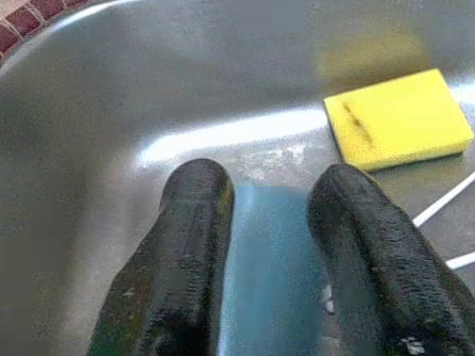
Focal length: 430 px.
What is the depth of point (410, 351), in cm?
5.6
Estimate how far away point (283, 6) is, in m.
0.293
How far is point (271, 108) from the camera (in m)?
0.364
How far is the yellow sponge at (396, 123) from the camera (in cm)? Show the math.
Physical size ≈ 9.5 cm
Edges: (337, 140), (458, 107)
Apparent size = √((458 − 337)² + (140 − 107)²) = 125 px
Depth = focal length × physical size ÷ apparent size = 430 × 9.5 ÷ 125 = 32.7 cm
